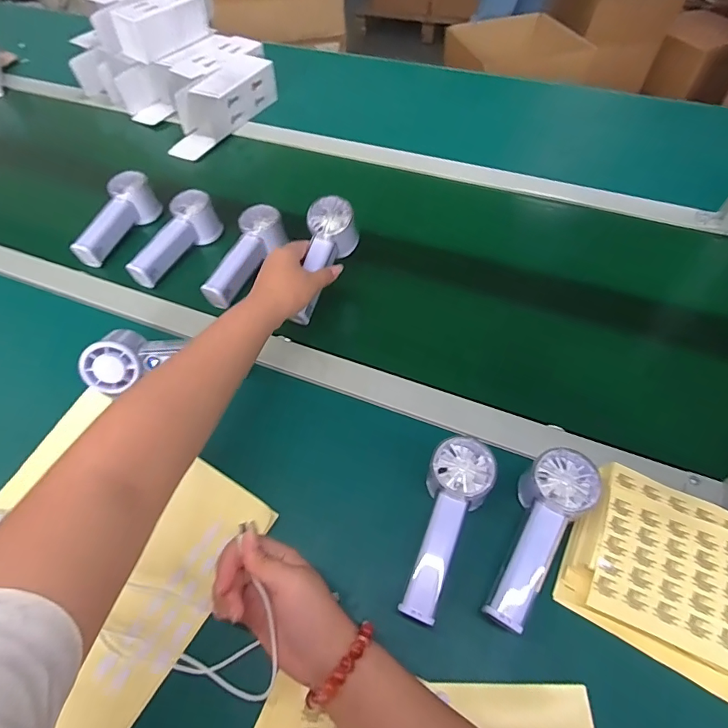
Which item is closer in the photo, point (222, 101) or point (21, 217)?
point (222, 101)

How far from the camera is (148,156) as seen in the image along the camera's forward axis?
1.018 metres

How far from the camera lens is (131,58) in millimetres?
855

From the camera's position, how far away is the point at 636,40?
78.54 inches

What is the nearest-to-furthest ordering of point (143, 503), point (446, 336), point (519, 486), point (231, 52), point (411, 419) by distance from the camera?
point (143, 503), point (519, 486), point (411, 419), point (231, 52), point (446, 336)

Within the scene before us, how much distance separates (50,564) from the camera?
25.9cm

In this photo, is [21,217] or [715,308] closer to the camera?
[715,308]

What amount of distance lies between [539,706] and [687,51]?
2.574 m

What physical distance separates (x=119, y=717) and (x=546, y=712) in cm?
32.4

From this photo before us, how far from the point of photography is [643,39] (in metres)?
1.978

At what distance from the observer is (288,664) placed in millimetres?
325

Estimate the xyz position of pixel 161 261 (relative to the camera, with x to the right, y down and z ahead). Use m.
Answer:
(-0.278, -0.141, 0.606)

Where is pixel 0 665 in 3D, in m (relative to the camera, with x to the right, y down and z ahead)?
(-0.165, 0.137, 0.201)

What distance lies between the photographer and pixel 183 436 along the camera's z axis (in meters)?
0.344

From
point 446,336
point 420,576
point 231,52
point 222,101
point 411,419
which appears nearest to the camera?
point 420,576

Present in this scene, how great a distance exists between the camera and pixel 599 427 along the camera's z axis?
83.4cm

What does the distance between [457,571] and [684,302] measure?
0.622 m

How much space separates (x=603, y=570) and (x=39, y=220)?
151.4 centimetres

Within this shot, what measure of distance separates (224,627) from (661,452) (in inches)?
27.00

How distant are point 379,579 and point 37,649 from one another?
258 mm

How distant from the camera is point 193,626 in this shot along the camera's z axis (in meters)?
0.371

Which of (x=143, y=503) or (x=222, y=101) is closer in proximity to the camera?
(x=143, y=503)

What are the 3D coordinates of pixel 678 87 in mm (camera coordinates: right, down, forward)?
(1412, -1240, 1986)
